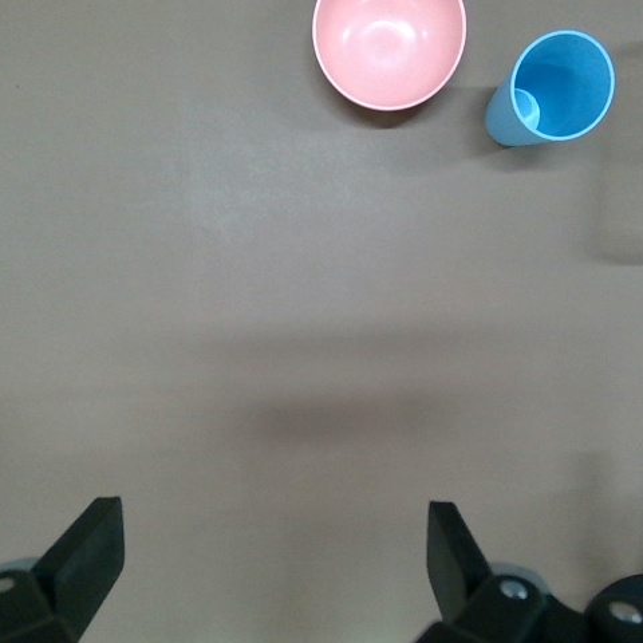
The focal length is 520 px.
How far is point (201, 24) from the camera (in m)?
0.50
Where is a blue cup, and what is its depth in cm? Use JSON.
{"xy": [556, 94], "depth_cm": 47.3}
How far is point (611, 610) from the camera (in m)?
0.10
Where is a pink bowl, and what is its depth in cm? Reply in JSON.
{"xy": [386, 52], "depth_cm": 49.3}
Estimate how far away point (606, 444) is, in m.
0.57
